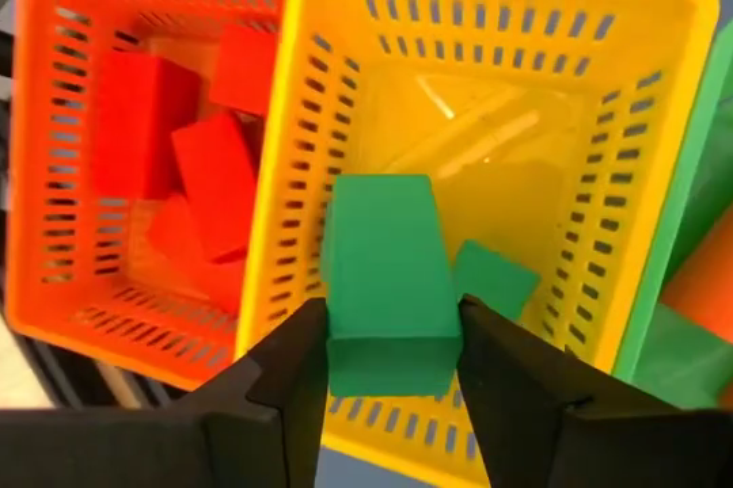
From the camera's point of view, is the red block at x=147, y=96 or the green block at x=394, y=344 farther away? The red block
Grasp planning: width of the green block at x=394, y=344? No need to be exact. 3 cm
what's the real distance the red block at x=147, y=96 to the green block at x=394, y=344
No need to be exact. 16 cm
